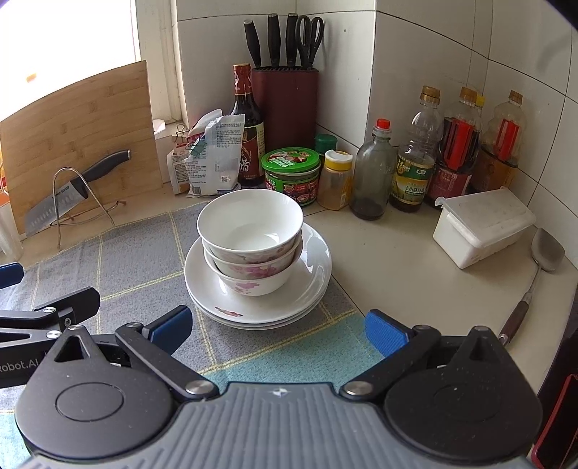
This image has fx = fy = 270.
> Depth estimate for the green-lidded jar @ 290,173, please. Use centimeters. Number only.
42.6
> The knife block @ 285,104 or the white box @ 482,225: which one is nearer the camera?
white box
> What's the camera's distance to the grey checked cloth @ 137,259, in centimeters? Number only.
38.8
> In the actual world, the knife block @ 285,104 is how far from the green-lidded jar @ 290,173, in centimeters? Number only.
15.4
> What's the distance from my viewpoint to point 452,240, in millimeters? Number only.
366
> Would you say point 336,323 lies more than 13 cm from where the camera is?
Yes
